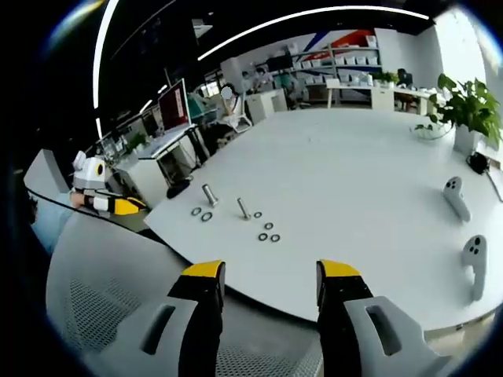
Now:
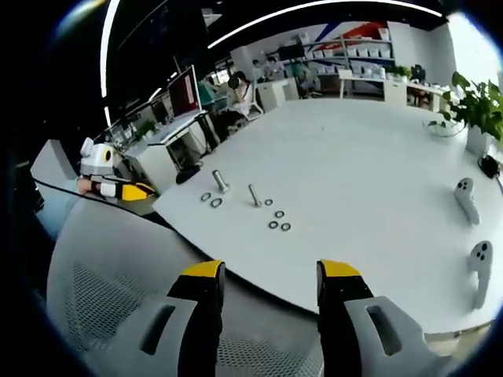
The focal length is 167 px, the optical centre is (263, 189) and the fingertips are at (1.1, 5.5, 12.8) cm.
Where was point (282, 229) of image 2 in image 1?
[271, 240]
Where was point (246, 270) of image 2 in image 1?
[239, 282]
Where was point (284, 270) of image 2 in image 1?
[276, 281]
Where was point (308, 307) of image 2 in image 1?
[302, 315]
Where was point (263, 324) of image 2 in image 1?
[258, 334]
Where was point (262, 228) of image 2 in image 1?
[252, 241]
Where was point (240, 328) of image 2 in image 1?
[237, 338]
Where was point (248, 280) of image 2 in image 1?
[242, 292]
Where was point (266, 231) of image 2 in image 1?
[256, 243]
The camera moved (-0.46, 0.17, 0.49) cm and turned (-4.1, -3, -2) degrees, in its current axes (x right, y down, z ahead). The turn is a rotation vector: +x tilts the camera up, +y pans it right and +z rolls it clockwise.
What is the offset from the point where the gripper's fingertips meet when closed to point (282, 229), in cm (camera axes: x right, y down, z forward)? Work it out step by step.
In image 1: (271, 240)
Lens distortion: small
With the camera's turn undone = (271, 240) rotated by (4.1, 3, 2) degrees = (278, 228)
Shift in x = 278 - 282 = -4 px, too small to triangulate
Depth by eye ≈ 31.4 cm
Right of the camera ≈ 3.6 cm
Down from the camera ≈ 7.7 cm
From the fingertips = (right, down, depth) - fingertips = (3.6, 7.7, 31.4) - (1.1, 5.5, 12.8) = (2.5, 2.2, 18.6) cm
Between the fingers? no
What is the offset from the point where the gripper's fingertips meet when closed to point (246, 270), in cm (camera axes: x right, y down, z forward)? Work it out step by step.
In image 1: (239, 282)
Lens distortion: too large to triangulate
Depth by eye ≈ 26.6 cm
Right of the camera ≈ -3.0 cm
Down from the camera ≈ 14.2 cm
From the fingertips = (right, down, depth) - fingertips = (-3.0, 14.2, 26.6) - (1.1, 5.5, 12.8) = (-4.1, 8.7, 13.8) cm
Between the fingers? no
